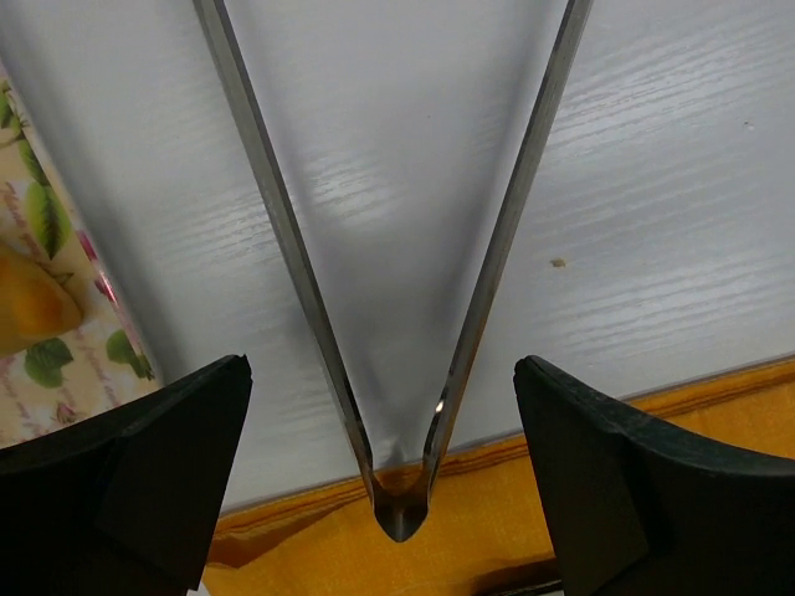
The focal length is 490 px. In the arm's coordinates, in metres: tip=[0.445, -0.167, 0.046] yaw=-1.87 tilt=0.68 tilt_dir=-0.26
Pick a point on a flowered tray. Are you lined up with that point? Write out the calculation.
Flowered tray: at (90, 371)
Going straight down, the gripper lands at: (387, 335)
Error right in the image ≈ -0.112 m
Error up in the image ≈ -0.014 m
Image right, in the arm's axes = (cos(yaw), sin(yaw)) = (cos(-1.87), sin(-1.87)) = (-0.295, -0.956)
Image up, in the arm's axes = (-sin(yaw), cos(yaw)) = (0.956, -0.295)
Move = error right × image right + error up × image up = -0.112 × (-0.295, -0.956) + (-0.014) × (0.956, -0.295) = (0.020, 0.111) m
New position = tip + move = (0.445, -0.167) + (0.020, 0.111) = (0.465, -0.056) m
Distance to move = √(0.020² + 0.111²) = 0.113 m
Lined up (within 0.02 m)? 0.113 ≥ 0.02, so no
